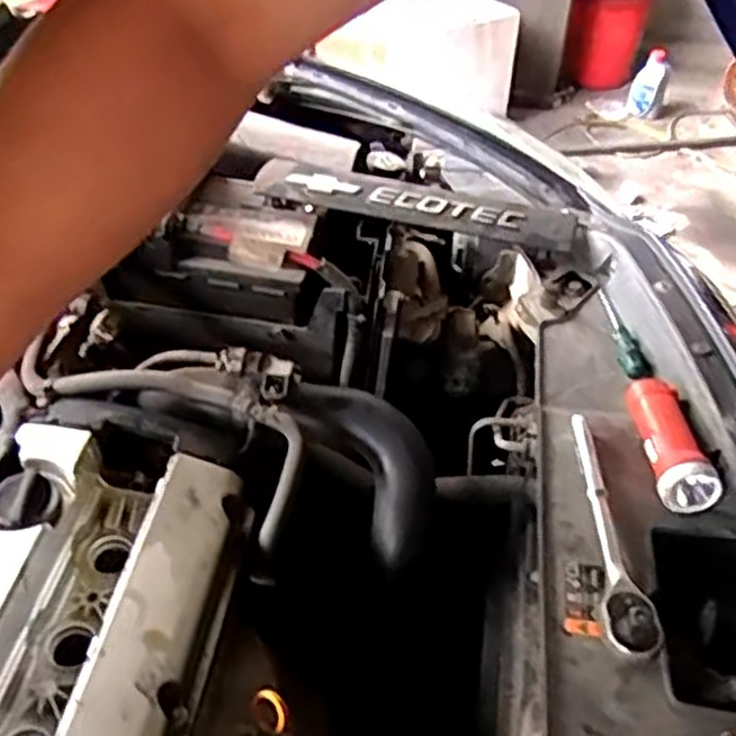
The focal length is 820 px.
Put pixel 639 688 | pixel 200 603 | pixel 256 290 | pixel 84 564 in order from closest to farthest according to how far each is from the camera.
pixel 639 688
pixel 200 603
pixel 84 564
pixel 256 290

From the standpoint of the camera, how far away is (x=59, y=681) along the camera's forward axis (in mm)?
601

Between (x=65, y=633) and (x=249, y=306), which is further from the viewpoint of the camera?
(x=249, y=306)

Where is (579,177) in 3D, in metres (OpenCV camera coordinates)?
(0.669, -0.606, 2.637)

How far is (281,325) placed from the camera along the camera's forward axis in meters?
0.906

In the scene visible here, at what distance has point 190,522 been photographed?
65.5 cm

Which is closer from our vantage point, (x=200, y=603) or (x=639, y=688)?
(x=639, y=688)

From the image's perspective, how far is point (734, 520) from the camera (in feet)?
2.074

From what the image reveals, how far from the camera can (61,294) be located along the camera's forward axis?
1.268ft

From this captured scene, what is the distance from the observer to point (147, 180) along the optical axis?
0.386m

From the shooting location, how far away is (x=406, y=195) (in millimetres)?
930

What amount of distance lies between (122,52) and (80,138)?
43 millimetres

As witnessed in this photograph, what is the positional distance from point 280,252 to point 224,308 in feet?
0.326

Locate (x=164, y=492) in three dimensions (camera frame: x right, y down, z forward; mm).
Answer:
(-169, 103, 675)

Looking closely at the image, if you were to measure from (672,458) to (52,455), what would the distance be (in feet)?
1.663

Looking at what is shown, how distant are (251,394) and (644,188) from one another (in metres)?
2.116

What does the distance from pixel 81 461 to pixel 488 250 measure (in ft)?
1.744

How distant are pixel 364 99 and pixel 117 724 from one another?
2.674 feet

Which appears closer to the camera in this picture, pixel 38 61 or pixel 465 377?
pixel 38 61

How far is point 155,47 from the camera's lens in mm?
365

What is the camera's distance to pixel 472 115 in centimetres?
276.2

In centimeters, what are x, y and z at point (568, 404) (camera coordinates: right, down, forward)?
(17.8, 3.3, 73.4)

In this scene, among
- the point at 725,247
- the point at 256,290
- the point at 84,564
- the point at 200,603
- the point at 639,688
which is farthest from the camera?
the point at 725,247
